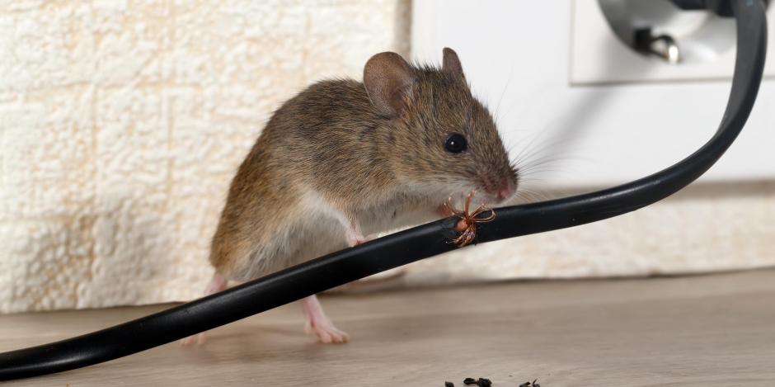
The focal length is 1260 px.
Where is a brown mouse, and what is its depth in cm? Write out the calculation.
Position in the image: (357, 169)
Edge pixels: (211, 253), (478, 102)
Size in pixels = sqrt((478 - 211)^2 + (253 - 102)^2) = 307 px
Real size ≈ 6.3 cm
Depth = focal length * real size / size in pixels = 1260 * 6.3 / 307 = 25.9 cm
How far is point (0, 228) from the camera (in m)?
0.29
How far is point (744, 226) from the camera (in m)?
0.34
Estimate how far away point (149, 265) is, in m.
0.30
